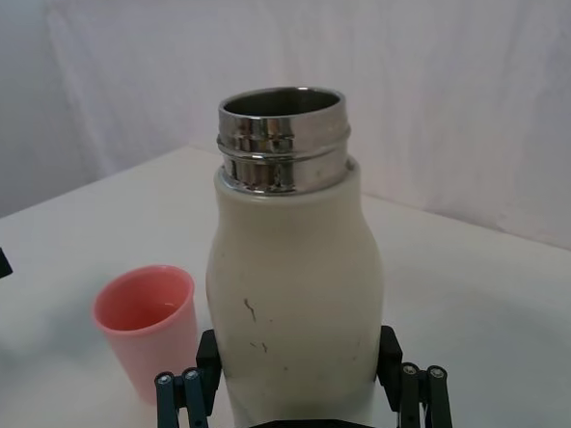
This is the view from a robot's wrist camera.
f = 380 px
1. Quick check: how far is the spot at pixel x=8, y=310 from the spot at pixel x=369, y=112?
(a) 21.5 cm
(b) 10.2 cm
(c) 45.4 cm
c
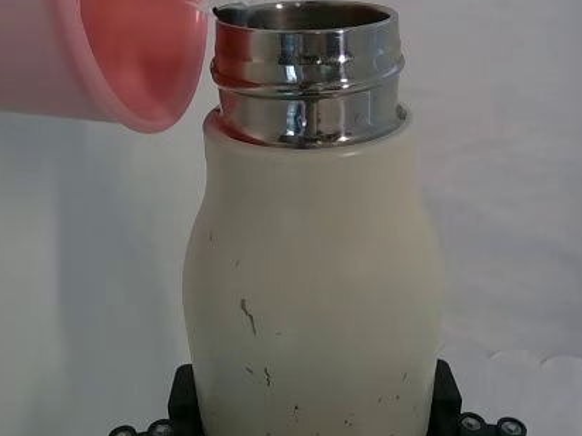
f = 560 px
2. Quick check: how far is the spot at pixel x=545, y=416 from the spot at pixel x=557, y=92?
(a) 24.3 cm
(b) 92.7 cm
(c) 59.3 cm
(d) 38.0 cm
a
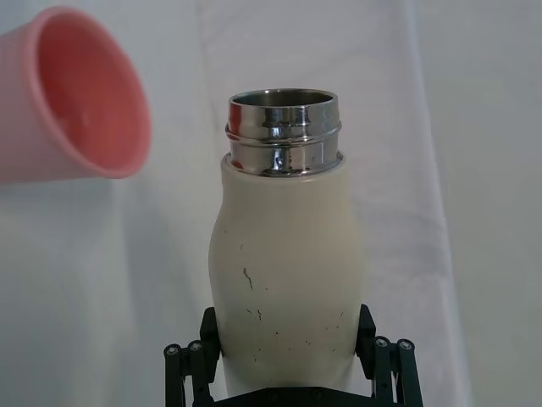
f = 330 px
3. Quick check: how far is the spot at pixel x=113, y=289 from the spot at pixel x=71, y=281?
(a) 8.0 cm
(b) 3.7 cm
b
